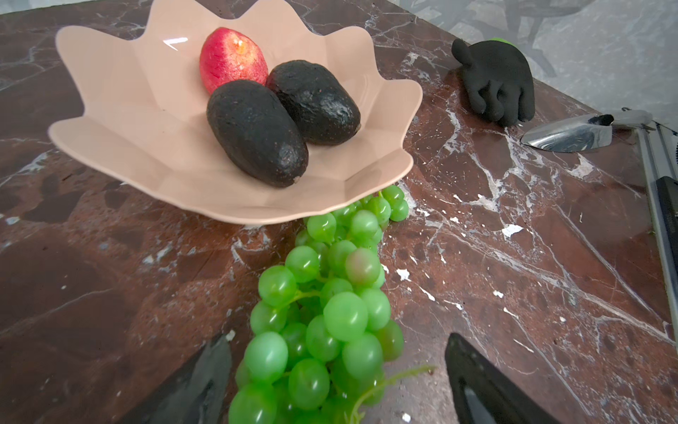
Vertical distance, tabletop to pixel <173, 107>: 2.3 centimetres
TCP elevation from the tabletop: 6.4 centimetres
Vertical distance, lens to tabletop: 16.9 centimetres
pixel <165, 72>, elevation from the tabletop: 3.6 centimetres
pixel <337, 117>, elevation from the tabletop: 4.6 centimetres
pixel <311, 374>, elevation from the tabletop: 5.0 centimetres
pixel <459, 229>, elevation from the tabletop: 0.0 centimetres
